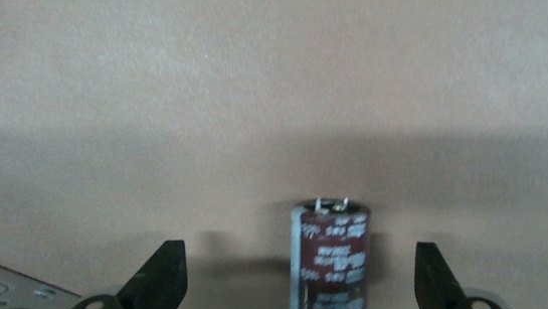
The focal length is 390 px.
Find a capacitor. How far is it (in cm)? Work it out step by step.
Location: (329, 232)
Opposite edges: (290, 271), (366, 272)
Apparent size = √((366 - 290)² + (272 - 271)²) = 76 px
True size ≈ 2.7 cm
Depth = focal length · true size / apparent size = 390 · 2.7 / 76 = 13.9 cm
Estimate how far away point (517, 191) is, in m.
0.17
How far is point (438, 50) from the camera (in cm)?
16.5
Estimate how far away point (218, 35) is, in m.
0.16
